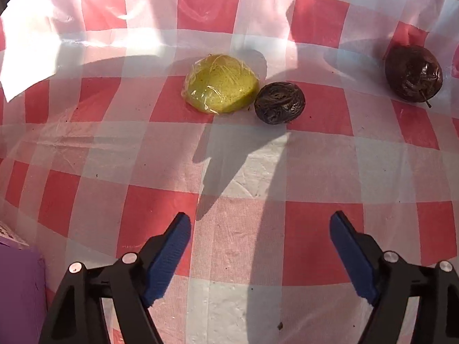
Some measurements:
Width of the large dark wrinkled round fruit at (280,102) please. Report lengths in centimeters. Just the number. 3.6
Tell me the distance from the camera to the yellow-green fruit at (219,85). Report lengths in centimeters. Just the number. 14.9
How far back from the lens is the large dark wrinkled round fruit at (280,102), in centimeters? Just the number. 14.0
